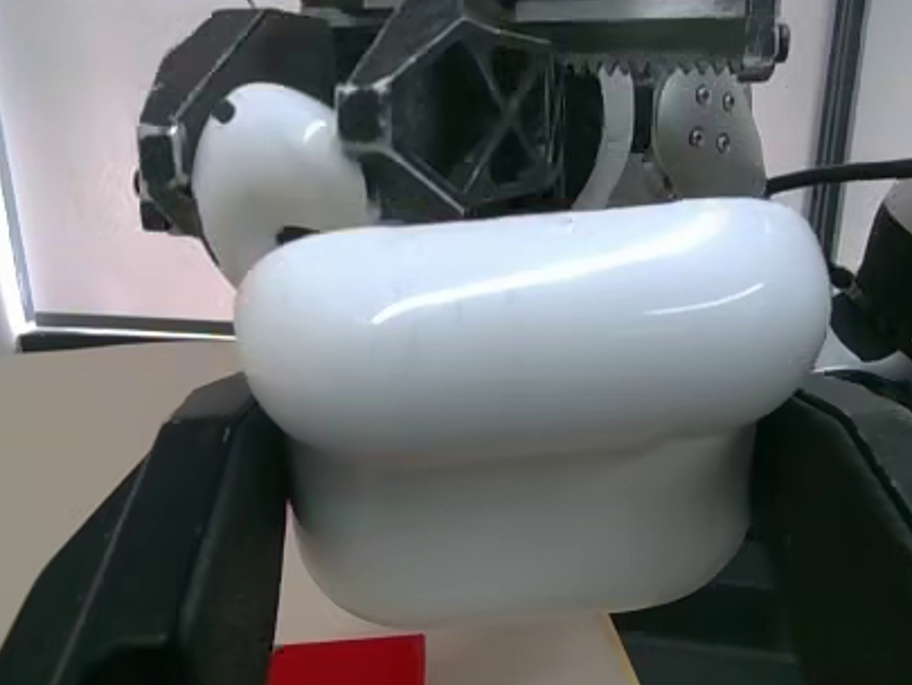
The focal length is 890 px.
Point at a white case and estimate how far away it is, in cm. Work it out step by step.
Location: (528, 397)
Opposite edges: (290, 437), (788, 396)
Size in the image = sqrt((788 - 290)**2 + (437 - 396)**2) = 500 px
True size ~ 4.5 cm
Depth = focal length * true size / size in the image = 890 * 4.5 / 500 = 8.0 cm
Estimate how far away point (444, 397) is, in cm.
7.5
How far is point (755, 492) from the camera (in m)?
0.093
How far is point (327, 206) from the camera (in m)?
0.093
